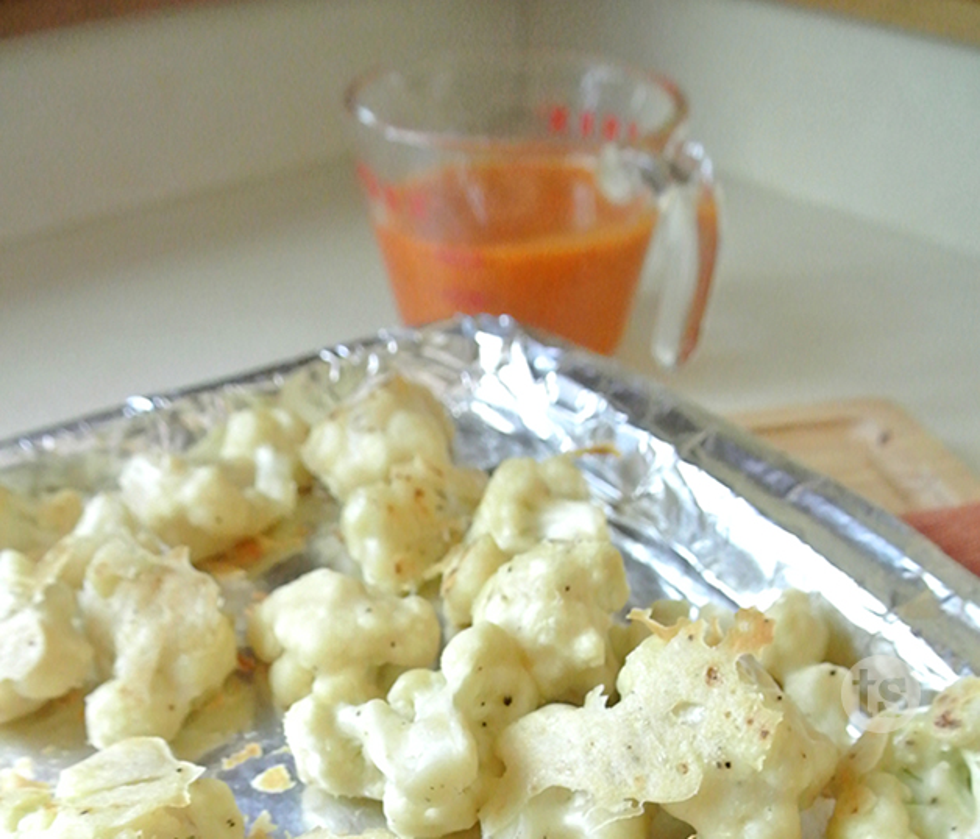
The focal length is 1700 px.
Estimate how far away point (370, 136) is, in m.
0.589
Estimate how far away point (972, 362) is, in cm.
63.1
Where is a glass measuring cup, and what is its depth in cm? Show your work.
Pixel: (539, 194)
Opposite edges: (355, 125), (713, 259)
Size in pixels = √((713 - 355)² + (259 - 125)²) = 382 px
True size ≈ 13.2 cm
Distance from the camera = focal length × true size / size in pixels = 1700 × 13.2 / 382 = 58.7 cm
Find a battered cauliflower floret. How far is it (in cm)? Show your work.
Pixel: (152, 641)
Opposite edges: (149, 735), (153, 554)
Size in pixels = √((153 - 149)² + (735 - 554)²) = 181 px
True size ≈ 4.8 cm
Distance from the camera = focal length × true size / size in pixels = 1700 × 4.8 / 181 = 45.1 cm
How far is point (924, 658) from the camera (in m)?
0.445
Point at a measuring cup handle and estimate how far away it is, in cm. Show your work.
Pixel: (687, 254)
Opposite edges: (674, 367), (698, 144)
Size in pixels = √((698 - 674)² + (367 - 144)²) = 224 px
True size ≈ 7.6 cm
Distance from the camera = focal length × true size / size in pixels = 1700 × 7.6 / 224 = 57.7 cm
